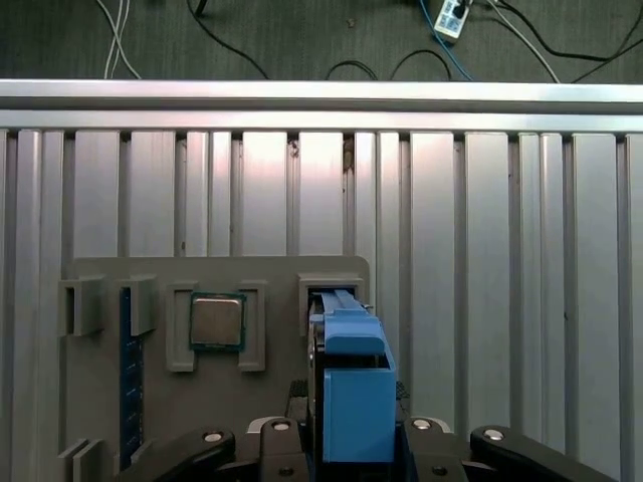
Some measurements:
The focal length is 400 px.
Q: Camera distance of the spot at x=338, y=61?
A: ~113.9 centimetres.
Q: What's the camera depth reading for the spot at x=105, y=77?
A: ~113.4 centimetres.
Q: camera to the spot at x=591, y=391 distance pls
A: ~28.4 centimetres.
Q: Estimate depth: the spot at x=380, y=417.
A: ~11.5 centimetres.
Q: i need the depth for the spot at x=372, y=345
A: ~11.6 centimetres.
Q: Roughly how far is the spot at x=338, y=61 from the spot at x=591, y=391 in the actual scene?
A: ~107.4 centimetres.
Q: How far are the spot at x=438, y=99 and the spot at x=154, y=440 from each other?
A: ~31.2 centimetres.
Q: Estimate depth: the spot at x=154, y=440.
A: ~27.0 centimetres.
